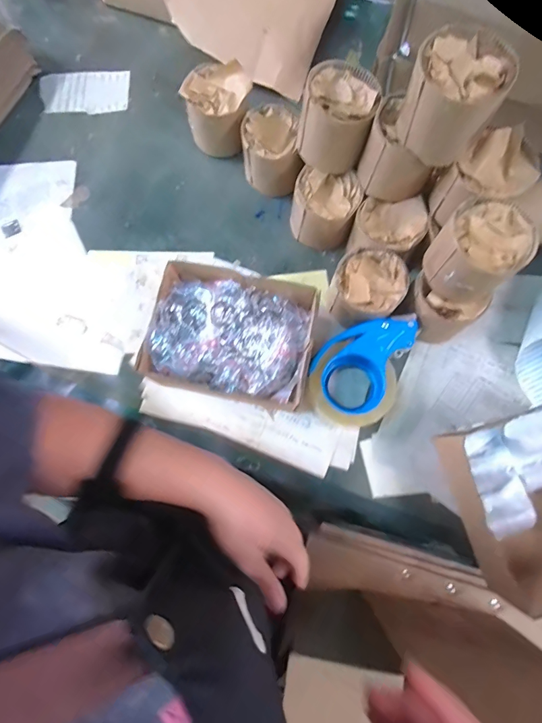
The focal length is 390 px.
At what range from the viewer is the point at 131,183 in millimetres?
601

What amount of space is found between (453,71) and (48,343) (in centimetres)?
58.0

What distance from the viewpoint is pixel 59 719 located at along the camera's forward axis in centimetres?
12.9

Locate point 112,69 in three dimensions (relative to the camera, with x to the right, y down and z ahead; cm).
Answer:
(-27.4, -50.4, 66.7)

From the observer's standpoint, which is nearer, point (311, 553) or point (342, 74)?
point (342, 74)

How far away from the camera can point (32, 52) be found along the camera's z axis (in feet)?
2.151

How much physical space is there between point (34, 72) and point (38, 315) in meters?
0.439

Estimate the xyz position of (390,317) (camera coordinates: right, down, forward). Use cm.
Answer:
(15.3, -5.6, 49.3)

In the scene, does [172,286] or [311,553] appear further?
[311,553]

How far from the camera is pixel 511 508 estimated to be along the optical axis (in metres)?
0.466

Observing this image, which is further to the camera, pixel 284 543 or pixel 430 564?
pixel 430 564

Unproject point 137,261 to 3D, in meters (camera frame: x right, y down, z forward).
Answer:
(-0.201, -0.151, 0.584)

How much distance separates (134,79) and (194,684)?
81.5 centimetres

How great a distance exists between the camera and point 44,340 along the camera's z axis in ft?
1.798

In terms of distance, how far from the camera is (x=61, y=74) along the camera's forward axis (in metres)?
0.654

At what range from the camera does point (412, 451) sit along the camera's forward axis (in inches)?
20.15

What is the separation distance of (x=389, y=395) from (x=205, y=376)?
0.229m

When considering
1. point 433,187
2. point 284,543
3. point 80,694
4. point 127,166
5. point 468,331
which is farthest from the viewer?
point 127,166

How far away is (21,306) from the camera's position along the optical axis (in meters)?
0.561

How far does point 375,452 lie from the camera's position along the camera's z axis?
20.21 inches

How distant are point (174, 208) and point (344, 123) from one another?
0.922 ft

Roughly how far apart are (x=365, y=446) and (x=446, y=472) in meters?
0.106

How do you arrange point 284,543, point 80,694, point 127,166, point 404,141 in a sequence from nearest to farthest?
point 80,694, point 284,543, point 404,141, point 127,166
